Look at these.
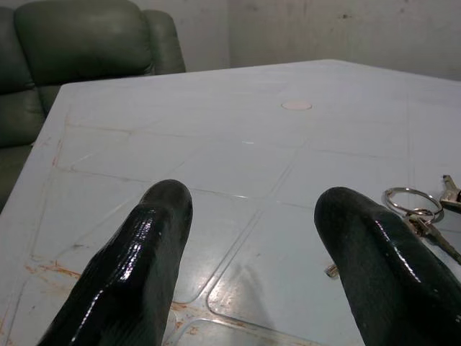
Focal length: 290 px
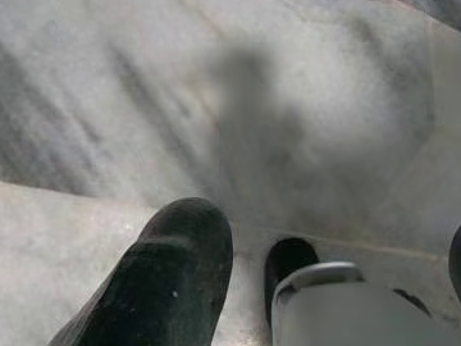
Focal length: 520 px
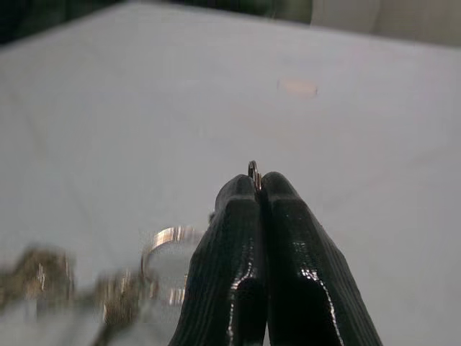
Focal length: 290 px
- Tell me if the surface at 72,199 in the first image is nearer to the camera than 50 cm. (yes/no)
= Yes.
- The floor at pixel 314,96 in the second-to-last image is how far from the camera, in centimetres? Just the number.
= 65.6
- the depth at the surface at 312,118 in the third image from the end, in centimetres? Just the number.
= 43.5
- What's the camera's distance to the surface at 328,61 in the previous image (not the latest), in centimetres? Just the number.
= 66.0
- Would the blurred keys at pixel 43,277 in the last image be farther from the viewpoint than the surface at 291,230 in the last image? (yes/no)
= Yes.
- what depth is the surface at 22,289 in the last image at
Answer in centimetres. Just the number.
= 12.6
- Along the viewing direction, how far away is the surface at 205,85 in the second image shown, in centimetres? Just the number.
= 66.3
